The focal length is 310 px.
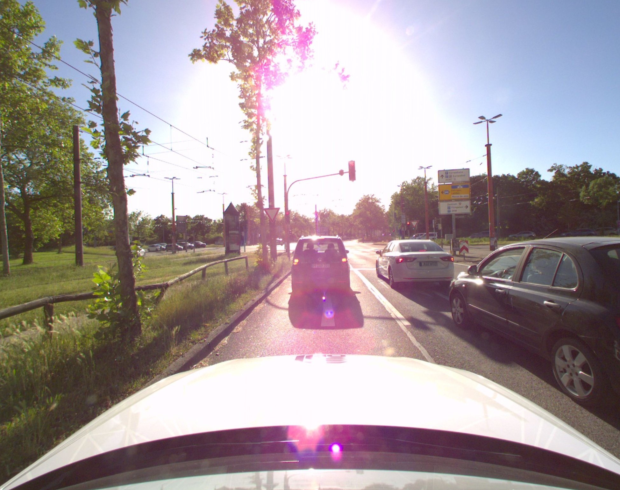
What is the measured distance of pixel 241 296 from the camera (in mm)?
7496

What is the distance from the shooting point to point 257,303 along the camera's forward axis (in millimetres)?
7122

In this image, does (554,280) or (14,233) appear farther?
(14,233)

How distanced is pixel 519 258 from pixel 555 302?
0.87m

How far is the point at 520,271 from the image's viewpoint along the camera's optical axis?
376 cm

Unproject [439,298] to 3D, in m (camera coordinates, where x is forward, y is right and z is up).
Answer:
(7.48, 3.15, -1.29)

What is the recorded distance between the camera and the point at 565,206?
186 feet

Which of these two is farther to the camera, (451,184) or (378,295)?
(451,184)

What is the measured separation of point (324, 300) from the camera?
26.2 feet

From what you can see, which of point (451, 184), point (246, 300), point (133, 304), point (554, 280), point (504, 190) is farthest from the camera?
point (504, 190)

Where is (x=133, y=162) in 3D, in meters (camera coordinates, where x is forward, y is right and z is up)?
(4.43, -2.51, 1.17)

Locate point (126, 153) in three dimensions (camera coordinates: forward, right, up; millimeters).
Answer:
(4310, -2547, 1252)

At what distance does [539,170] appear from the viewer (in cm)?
6533

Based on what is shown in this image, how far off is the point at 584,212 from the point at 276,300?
74.0 meters

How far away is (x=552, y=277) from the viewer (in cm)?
360

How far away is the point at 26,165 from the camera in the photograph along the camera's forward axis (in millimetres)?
29668

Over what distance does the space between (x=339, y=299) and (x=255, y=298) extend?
2.11 m

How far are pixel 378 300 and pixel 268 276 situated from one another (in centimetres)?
501

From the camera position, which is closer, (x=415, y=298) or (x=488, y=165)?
(x=415, y=298)

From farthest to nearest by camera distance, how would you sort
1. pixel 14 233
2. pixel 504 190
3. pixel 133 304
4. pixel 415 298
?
pixel 504 190 > pixel 14 233 > pixel 415 298 > pixel 133 304

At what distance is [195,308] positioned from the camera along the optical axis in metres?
5.86

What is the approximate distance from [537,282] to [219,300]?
5851 mm

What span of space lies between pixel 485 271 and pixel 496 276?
53 cm
